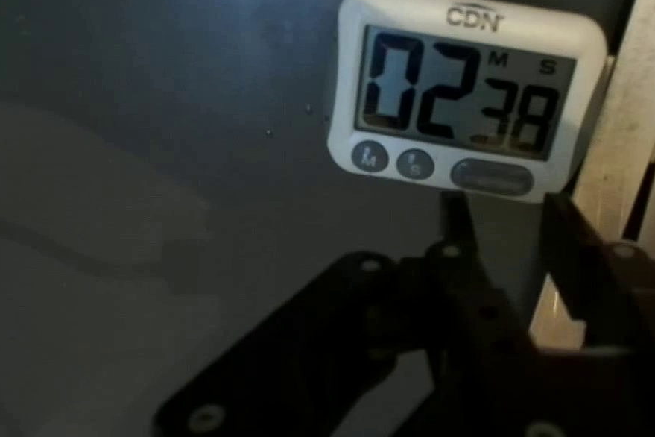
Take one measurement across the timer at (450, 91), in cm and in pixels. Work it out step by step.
True size ≈ 7.7 cm
Endpoints: (336, 73), (586, 113)
Size in the image = √((586 − 336)² + (113 − 73)²) = 253 px
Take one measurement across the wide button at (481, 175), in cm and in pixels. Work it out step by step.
True size ≈ 2.6 cm
Endpoints: (452, 171), (533, 183)
Size in the image = √((533 − 452)² + (183 − 171)²) = 82 px
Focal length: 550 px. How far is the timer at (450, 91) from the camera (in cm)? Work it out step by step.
Depth = focal length × true size ÷ size in the image = 550 × 7.7 ÷ 253 = 16.7 cm
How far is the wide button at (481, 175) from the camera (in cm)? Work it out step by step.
Depth = focal length × true size ÷ size in the image = 550 × 2.6 ÷ 82 = 17.4 cm
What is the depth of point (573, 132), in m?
0.169
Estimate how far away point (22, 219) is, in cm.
23.6
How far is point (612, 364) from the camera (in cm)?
9.3
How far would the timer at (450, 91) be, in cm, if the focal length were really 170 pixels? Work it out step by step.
Depth = focal length × true size ÷ size in the image = 170 × 7.7 ÷ 253 = 5.2 cm
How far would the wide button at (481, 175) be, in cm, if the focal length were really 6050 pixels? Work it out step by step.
Depth = focal length × true size ÷ size in the image = 6050 × 2.6 ÷ 82 = 191.8 cm
